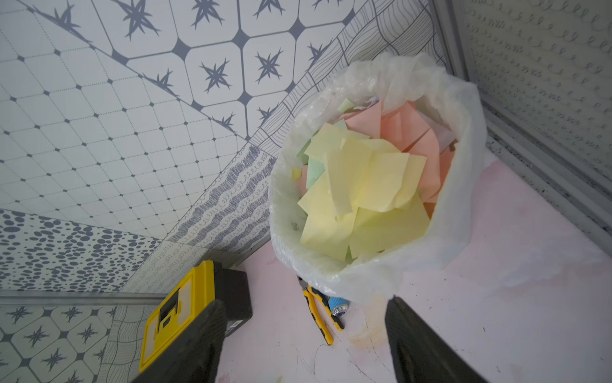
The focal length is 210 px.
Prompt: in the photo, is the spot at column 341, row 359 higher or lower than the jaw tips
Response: Lower.

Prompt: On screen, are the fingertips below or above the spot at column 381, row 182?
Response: Below.

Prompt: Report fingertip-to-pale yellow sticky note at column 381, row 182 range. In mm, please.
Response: 130 millimetres.

